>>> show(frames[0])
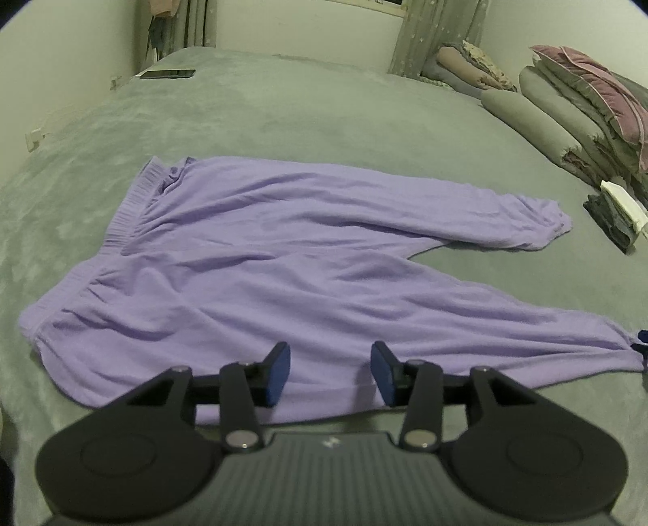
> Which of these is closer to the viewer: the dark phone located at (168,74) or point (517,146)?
The nearer to the camera, of the dark phone located at (168,74) and point (517,146), is the dark phone located at (168,74).
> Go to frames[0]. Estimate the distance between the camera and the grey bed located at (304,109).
In camera coordinates, the grey bed located at (304,109) has a depth of 50 centimetres.
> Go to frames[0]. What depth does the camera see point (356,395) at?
As far as I can tell, point (356,395) is 16 centimetres from the camera.
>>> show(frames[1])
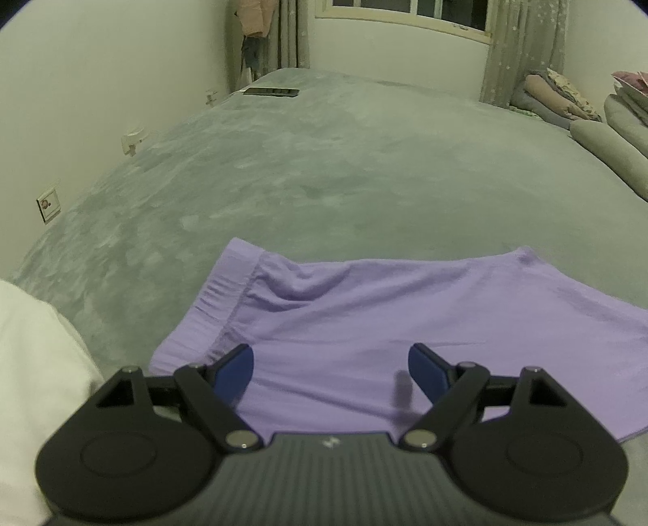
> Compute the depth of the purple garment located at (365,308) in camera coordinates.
The purple garment located at (365,308) has a depth from the camera of 20 centimetres.
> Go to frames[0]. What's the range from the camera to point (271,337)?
The range from the camera to point (271,337) is 18 centimetres.
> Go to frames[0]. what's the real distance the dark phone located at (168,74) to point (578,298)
In the real scene, the dark phone located at (168,74) and point (578,298) are separated by 106 centimetres, point to point.
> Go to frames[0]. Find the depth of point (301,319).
Measured from the camera, point (301,319) is 19 centimetres away.
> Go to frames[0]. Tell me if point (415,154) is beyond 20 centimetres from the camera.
Yep
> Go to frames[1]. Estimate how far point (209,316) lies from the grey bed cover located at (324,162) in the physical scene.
Measured in 3D, the distance from the grey bed cover located at (324,162) to point (209,316) is 28 centimetres.
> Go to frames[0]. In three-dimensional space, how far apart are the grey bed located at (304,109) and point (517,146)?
The estimated distance from point (517,146) to the grey bed located at (304,109) is 69 centimetres.
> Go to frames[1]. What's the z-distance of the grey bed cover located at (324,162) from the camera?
Along the camera's viewing axis, the grey bed cover located at (324,162) is 38 centimetres out.
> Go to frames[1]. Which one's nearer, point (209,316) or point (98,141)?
From the camera's viewpoint, the closer of point (209,316) and point (98,141) is point (209,316).
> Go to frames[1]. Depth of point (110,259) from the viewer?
Point (110,259) has a depth from the camera of 21 centimetres.
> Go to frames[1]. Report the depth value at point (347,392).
The z-distance from the camera to point (347,392) is 15 centimetres.
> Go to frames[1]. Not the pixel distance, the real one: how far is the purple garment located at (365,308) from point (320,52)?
Measured in 3D, the distance from the purple garment located at (365,308) to point (320,52) is 246 centimetres.
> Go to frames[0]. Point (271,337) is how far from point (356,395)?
Between point (356,395) and point (271,337), the distance is 6 centimetres.
